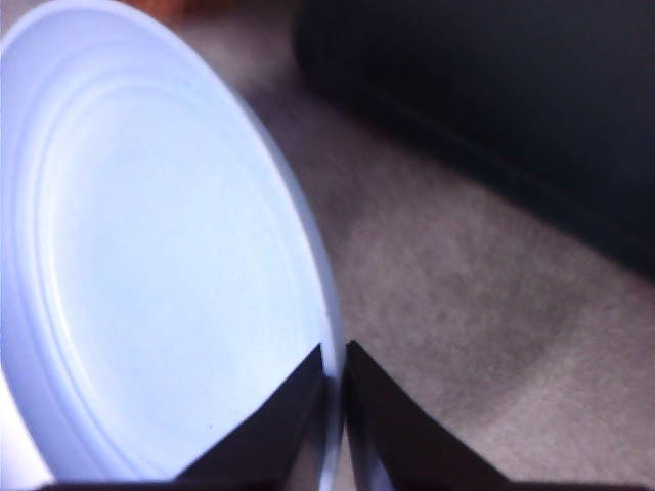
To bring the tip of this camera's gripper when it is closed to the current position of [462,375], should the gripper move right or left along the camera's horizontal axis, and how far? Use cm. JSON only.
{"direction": "right", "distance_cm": 5.2}

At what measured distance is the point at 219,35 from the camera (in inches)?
9.82

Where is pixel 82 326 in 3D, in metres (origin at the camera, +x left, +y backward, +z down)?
(0.114, -0.209, 0.037)

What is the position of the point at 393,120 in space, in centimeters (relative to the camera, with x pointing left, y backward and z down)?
(-2.6, -20.7, -5.6)

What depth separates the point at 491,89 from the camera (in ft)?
0.62

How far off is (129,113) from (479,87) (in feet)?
0.45

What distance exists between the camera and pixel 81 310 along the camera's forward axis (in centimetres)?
20.8

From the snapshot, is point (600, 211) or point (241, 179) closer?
point (241, 179)

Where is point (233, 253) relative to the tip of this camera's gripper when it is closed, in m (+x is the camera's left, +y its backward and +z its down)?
(0.035, -0.031, -0.027)

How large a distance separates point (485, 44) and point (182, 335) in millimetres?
168

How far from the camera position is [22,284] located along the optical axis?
217mm

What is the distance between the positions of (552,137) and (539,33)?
4.2 cm

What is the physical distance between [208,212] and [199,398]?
0.228 feet

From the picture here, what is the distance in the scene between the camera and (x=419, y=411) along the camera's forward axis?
8.3cm

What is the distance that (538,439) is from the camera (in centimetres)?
18.2

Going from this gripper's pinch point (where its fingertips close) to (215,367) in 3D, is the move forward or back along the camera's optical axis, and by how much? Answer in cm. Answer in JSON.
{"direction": "forward", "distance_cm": 4.1}

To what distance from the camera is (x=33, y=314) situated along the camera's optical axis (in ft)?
0.71

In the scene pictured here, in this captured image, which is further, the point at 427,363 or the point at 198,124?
the point at 427,363

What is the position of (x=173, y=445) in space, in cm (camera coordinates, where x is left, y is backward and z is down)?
(6.4, -18.3, 7.9)

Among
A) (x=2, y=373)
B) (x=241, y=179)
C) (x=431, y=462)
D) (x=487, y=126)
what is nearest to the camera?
(x=431, y=462)

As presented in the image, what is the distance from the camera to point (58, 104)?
0.18 metres

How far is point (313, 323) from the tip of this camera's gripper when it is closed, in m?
0.02

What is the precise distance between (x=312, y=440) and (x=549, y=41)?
0.568 feet

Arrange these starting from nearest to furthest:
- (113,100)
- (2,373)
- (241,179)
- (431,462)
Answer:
(431,462)
(241,179)
(113,100)
(2,373)

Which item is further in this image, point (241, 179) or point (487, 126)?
point (487, 126)

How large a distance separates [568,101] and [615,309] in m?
0.08

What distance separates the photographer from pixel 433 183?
202 mm
